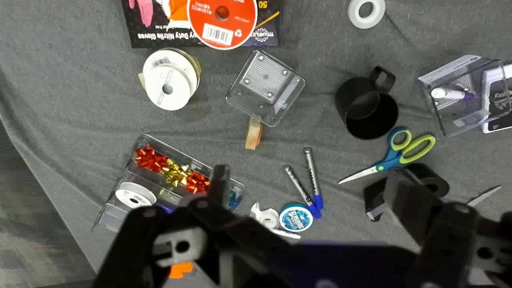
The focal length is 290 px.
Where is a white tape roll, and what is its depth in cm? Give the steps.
Location: (367, 22)
Edge pixels: (348, 14), (383, 14)
Span in the image = 383 - 348 = 35 px
Real span: about 5.6 cm
Distance from the camera = focal length * real span / span in the image = 290 * 5.6 / 35 = 46.4 cm
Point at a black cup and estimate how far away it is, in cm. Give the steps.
Location: (367, 106)
Edge pixels: (358, 77), (385, 134)
Span in the image = sqrt((385 - 358)^2 + (134 - 77)^2) = 63 px
Real span: about 11.2 cm
Distance from the camera = focal length * real span / span in the image = 290 * 11.2 / 63 = 51.6 cm
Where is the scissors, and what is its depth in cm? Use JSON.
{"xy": [395, 158], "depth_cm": 61.4}
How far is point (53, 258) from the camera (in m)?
1.753
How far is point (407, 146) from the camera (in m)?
0.603
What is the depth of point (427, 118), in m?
0.574
